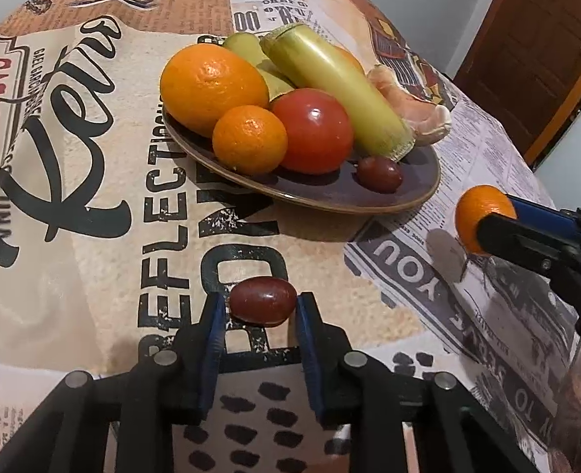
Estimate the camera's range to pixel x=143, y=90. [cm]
19.9 centimetres
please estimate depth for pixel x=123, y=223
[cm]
13.2 centimetres
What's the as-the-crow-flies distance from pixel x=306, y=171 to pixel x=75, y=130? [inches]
6.1 inches
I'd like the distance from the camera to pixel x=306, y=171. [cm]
15.2 centimetres
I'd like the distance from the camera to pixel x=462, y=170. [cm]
23.1 centimetres
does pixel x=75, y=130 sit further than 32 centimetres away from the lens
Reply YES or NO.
NO
